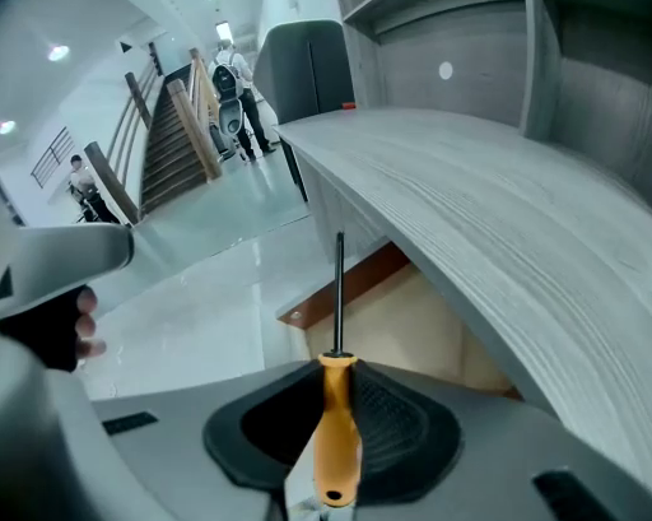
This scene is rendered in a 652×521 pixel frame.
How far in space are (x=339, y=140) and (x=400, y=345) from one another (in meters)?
0.27

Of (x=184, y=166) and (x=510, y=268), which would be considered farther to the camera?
(x=184, y=166)

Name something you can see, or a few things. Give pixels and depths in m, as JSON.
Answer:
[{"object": "screwdriver", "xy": [334, 424], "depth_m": 0.093}, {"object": "open drawer", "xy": [427, 320], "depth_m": 0.179}]

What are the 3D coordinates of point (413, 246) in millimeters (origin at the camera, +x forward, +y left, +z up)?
(76, -37, 6)

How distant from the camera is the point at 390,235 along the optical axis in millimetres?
93

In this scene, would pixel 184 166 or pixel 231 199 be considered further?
pixel 184 166

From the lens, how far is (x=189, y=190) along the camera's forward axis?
7.395ft

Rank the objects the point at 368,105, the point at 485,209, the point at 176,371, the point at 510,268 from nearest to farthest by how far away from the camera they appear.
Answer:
the point at 510,268 < the point at 485,209 < the point at 368,105 < the point at 176,371

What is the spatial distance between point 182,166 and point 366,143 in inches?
126.51

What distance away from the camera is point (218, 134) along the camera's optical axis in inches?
108.33

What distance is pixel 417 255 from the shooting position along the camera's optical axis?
76 millimetres

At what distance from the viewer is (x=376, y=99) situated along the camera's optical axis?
60.3 centimetres

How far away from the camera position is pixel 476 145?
153 millimetres

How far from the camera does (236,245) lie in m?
0.94

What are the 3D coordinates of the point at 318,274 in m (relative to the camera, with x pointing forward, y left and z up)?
(1.047, 0.039, -0.076)

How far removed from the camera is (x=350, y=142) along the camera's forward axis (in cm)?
22.0

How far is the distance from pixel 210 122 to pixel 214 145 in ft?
1.41

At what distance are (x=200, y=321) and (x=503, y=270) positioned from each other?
1285 millimetres
